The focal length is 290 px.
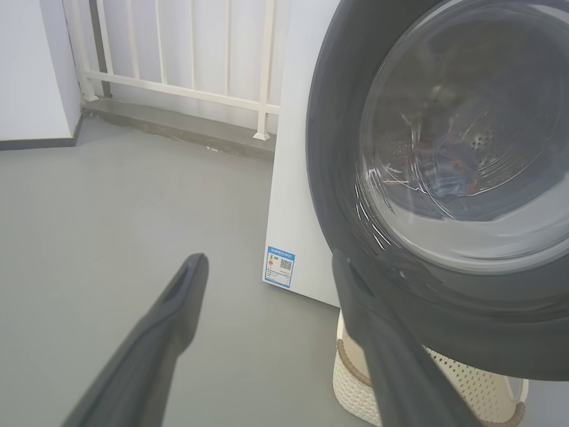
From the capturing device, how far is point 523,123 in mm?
452

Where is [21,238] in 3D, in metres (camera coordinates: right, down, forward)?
(-0.665, 0.061, 0.690)

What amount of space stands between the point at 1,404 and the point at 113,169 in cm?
80.4

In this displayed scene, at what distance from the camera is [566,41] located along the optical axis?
0.37m

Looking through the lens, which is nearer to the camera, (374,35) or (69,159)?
(374,35)

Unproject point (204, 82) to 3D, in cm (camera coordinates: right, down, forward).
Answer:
(-32.3, -53.0, 117.5)

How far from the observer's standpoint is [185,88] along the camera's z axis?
3.957ft

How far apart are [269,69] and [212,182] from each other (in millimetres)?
456

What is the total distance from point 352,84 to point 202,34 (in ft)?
2.94

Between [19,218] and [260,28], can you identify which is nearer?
[19,218]

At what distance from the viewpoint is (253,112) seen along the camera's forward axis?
1.21 meters

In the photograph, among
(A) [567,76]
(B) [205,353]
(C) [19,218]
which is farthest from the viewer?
(C) [19,218]

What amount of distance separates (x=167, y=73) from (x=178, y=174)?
45.9 centimetres

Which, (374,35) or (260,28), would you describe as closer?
(374,35)

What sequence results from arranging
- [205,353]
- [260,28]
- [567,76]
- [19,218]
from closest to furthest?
[567,76] → [205,353] → [19,218] → [260,28]

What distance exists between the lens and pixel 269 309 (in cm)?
66.9

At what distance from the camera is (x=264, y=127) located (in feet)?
3.80

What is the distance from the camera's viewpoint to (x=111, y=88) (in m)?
1.34

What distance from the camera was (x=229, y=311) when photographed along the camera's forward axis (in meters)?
0.64

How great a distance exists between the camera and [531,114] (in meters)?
0.44

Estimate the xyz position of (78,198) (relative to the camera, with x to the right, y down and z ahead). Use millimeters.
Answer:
(-634, -45, 863)

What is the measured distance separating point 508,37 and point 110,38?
1.41m

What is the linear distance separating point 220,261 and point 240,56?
78.0cm
